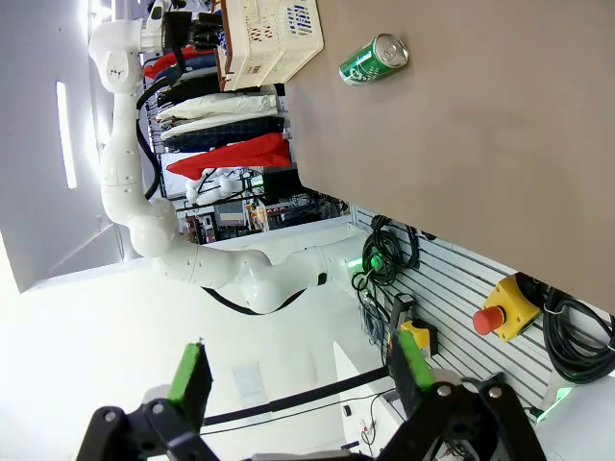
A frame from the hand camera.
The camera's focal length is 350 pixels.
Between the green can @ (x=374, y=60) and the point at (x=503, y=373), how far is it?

Roughly 0.57 m.

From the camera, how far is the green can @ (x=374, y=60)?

Roughly 0.41 m.

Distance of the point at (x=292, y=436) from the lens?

Roughly 1.98 m.

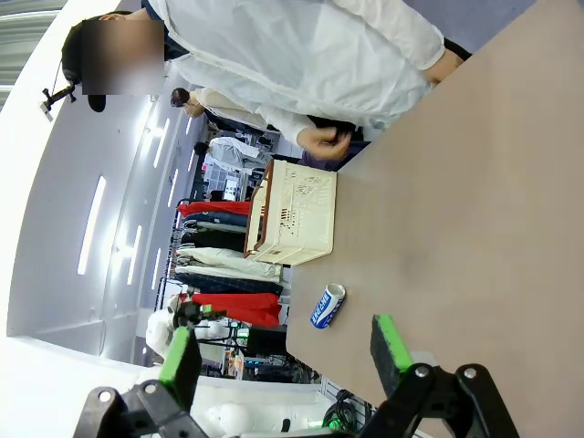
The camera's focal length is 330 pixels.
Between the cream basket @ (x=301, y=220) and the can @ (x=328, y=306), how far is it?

Roughly 0.25 m.

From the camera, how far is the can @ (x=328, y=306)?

Roughly 0.80 m.

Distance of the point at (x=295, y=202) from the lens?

Roughly 0.91 m.

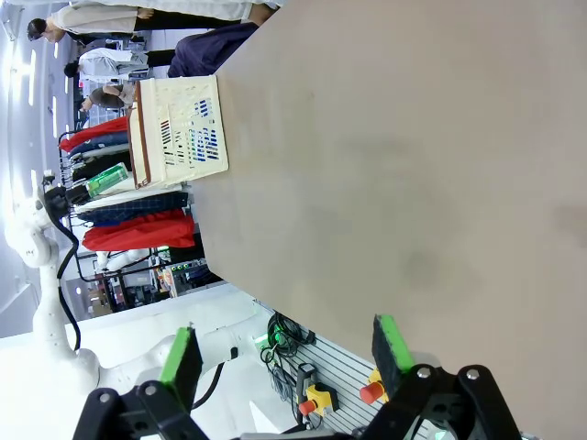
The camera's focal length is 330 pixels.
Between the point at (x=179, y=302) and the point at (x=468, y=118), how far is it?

Roughly 2.17 m.

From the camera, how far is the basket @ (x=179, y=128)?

Roughly 0.73 m.

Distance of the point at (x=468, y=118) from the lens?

Roughly 0.27 m.

